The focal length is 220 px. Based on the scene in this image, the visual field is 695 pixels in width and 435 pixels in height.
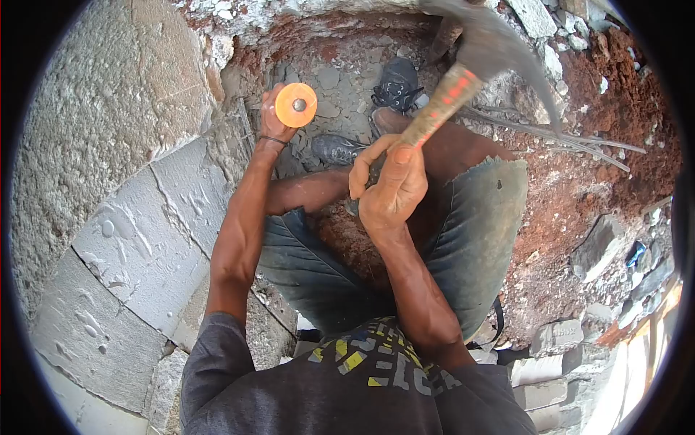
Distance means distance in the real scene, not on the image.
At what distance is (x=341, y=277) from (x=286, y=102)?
13.13 inches

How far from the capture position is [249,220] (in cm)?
31.7

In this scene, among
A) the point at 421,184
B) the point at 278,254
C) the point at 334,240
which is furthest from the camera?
the point at 334,240

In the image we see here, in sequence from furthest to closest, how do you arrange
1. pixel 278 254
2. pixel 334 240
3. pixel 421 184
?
pixel 334 240 > pixel 278 254 > pixel 421 184

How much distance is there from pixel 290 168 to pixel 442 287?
0.579 meters

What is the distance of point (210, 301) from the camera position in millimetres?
234

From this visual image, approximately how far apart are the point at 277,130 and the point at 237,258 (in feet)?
0.707

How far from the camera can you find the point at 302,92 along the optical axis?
0.315 meters

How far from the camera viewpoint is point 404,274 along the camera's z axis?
26.5 cm

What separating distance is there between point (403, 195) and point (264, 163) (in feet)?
0.829

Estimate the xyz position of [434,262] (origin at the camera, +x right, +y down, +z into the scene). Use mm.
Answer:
(126, 59, 317)

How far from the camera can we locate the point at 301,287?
41.0 cm

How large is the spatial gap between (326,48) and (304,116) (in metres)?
0.336

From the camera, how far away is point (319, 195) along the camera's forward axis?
1.573 feet

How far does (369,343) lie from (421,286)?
0.321 ft

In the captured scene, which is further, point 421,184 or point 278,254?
point 278,254

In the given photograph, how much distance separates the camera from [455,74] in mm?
99

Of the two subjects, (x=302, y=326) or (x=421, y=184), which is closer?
(x=421, y=184)

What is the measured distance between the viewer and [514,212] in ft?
0.674

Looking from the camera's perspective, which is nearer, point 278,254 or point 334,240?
point 278,254

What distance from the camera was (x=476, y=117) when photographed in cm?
28.7

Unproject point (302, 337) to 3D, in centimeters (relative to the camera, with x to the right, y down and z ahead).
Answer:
(-16.9, 40.1, 69.6)

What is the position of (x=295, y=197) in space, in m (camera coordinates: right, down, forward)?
(-0.113, -0.053, 0.445)
